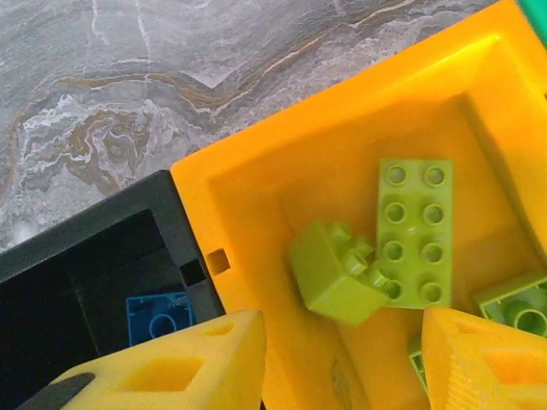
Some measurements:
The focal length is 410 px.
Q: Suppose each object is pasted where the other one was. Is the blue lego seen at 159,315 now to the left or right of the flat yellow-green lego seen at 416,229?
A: right
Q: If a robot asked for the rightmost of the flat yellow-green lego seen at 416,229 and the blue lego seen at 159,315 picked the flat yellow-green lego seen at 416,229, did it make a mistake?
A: no
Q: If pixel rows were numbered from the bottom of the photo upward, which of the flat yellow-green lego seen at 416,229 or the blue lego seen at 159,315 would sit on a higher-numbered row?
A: the flat yellow-green lego
